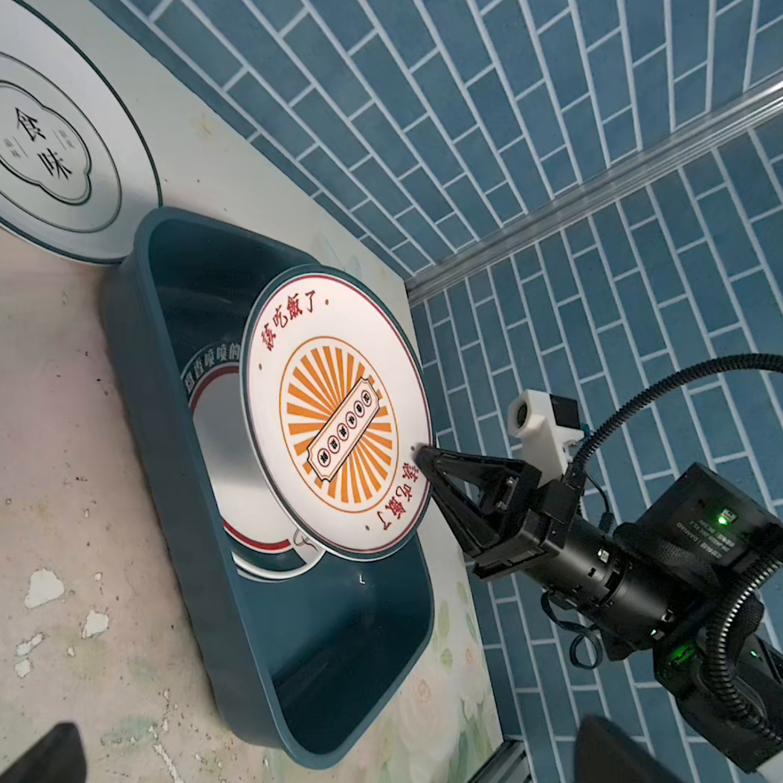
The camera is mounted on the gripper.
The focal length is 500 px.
What is the forward (approach-axis) distance from the jaw tips to the top plate at (1, 100)? (Unit: metres) Number only.
0.330
On which side, left or right, of the fingers is the top plate at (1, 100)?
left
To aim straight at the top plate at (1, 100), how far up or down in the gripper's frame should the gripper travel? (Unit: metres)
up 0.135
